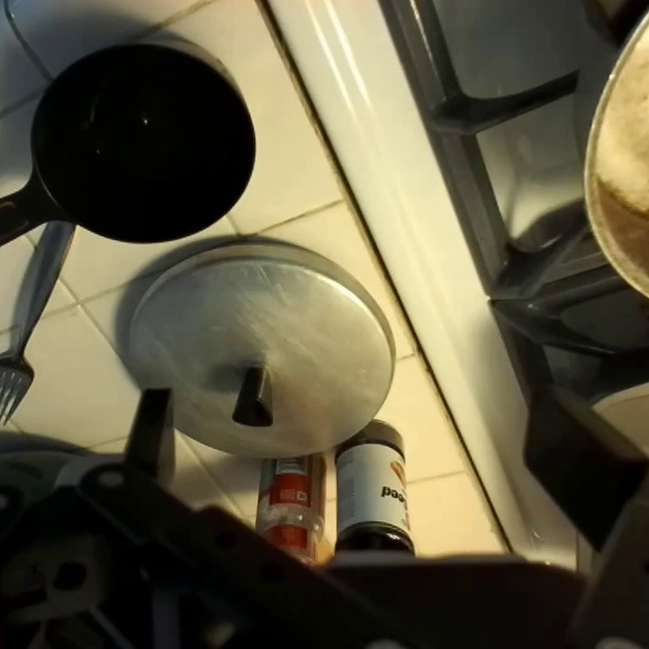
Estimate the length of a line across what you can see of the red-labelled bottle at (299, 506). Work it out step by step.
True size ~ 4.3 cm
Edges: (257, 503), (325, 508)
Size in pixels = sqrt((325 - 257)**2 + (508 - 503)**2) = 68 px
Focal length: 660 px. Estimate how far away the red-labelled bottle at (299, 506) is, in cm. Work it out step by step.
Depth = focal length * true size / size in pixels = 660 * 4.3 / 68 = 41.7 cm
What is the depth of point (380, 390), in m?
0.38
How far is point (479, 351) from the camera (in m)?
0.40
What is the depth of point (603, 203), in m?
0.26
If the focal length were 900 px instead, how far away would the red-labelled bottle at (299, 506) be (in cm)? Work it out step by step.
Depth = focal length * true size / size in pixels = 900 * 4.3 / 68 = 56.9 cm
